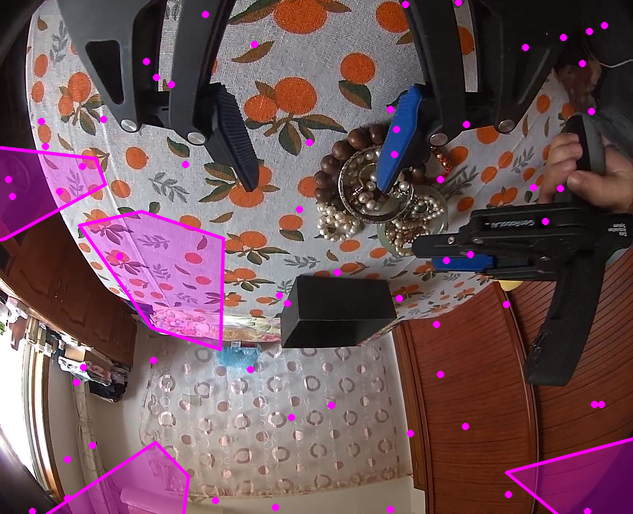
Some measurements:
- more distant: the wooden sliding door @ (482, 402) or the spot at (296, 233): the wooden sliding door @ (482, 402)
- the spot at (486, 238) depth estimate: 113 mm
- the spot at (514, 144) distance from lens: 155 mm
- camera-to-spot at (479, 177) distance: 187 mm
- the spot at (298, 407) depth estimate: 1736 mm
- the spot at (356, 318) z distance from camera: 273 mm
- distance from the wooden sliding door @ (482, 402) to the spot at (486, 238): 1107 mm
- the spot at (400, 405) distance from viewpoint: 1907 mm
